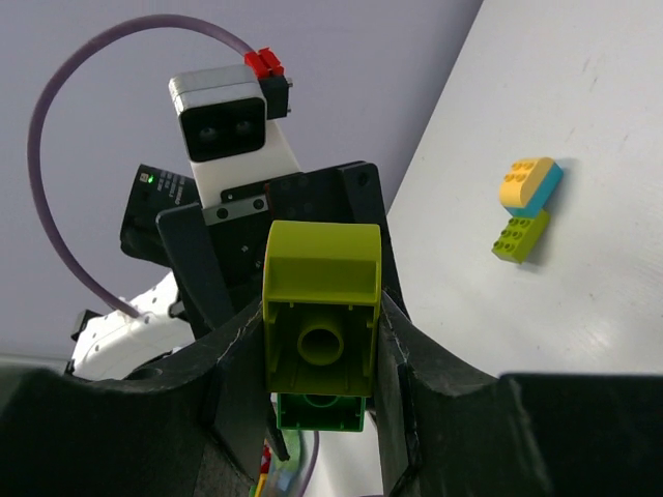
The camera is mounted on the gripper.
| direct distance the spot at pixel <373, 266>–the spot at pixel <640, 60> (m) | 0.439 |
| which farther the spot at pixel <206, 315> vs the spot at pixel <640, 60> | spot at pixel <640, 60> |
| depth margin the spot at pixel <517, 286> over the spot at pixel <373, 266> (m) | 0.352 |
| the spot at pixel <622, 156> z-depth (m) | 0.387 |
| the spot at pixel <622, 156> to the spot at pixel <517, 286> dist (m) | 0.168 |
